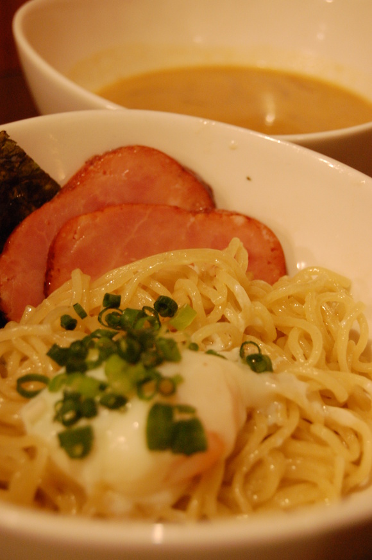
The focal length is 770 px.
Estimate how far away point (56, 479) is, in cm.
20.2
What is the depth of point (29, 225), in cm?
26.8
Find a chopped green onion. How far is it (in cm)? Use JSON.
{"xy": [174, 430], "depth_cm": 18.7}
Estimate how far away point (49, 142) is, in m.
0.281
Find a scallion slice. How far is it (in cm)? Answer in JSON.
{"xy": [77, 441], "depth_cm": 18.8}
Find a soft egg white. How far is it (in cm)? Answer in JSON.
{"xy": [129, 431], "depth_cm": 18.9}
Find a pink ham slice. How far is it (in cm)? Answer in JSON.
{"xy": [155, 237], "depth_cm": 27.1}
